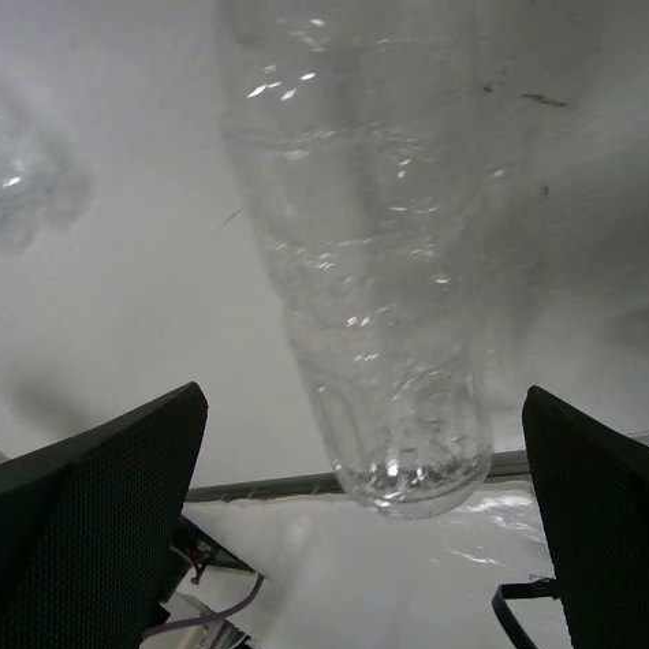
gripper advance needed to reach the bottle seen at column 350, row 126: 7.4 cm
